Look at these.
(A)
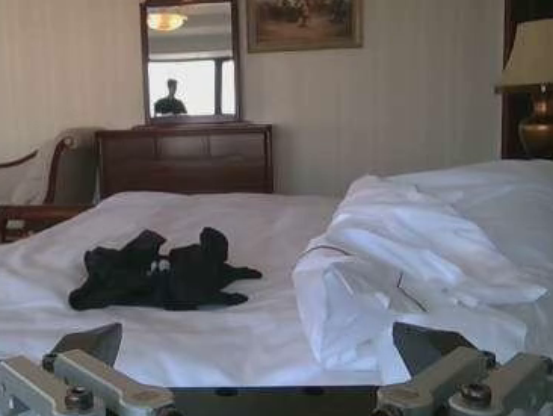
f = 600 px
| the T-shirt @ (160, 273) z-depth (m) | 1.02 |
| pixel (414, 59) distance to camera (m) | 4.04 |
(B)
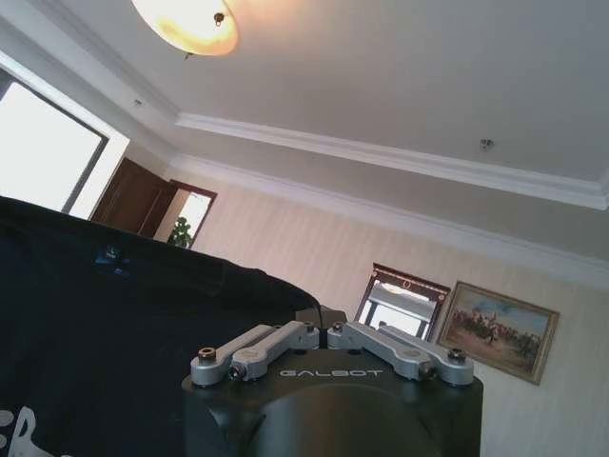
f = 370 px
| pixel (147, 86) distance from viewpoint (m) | 3.57 |
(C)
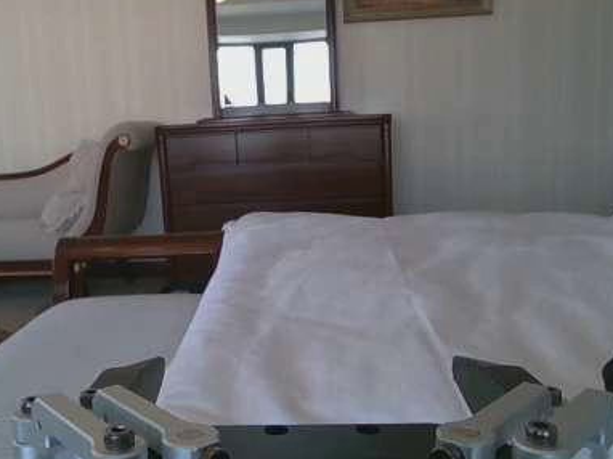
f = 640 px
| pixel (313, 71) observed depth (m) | 3.38 |
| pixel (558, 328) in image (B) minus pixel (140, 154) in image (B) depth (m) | -1.89 |
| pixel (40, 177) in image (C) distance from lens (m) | 3.36 |
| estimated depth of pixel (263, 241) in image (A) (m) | 1.39 |
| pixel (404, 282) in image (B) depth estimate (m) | 3.38 |
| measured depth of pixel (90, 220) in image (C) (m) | 2.82 |
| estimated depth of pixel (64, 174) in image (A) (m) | 3.59 |
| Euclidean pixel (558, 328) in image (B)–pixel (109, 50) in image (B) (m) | 4.30 |
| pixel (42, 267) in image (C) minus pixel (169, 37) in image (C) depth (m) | -0.55 |
